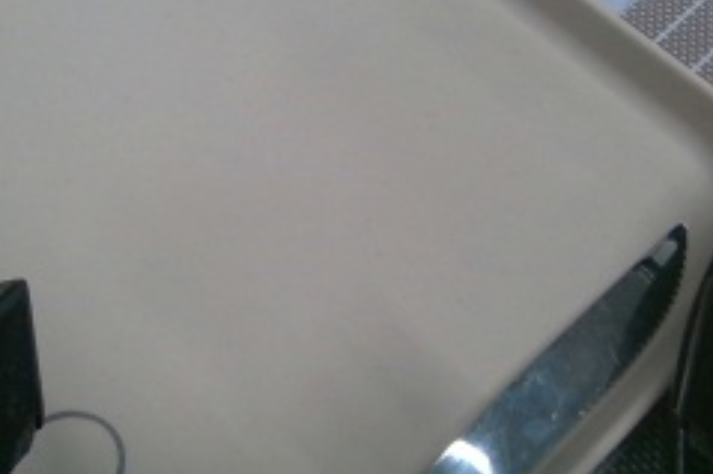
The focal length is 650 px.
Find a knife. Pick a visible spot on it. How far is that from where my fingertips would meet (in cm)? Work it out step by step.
Where the fingertips would meet: pixel (348, 299), depth ~ 11.2 cm
Knife: pixel (547, 400), depth ~ 14.7 cm
Forward = object depth - fingertip depth = 14.7 - 11.2 = 3.5 cm
Right of the fingertips ~ 4.8 cm
Down from the fingertips ~ 2.5 cm
Total distance = sqrt(forward**2 + right**2 + down**2) = sqrt(3.5**2 + 4.8**2 + 2.5**2) = 6.4 cm
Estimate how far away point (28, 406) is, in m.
0.088
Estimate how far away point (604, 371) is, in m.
0.149
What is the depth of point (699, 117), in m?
0.164
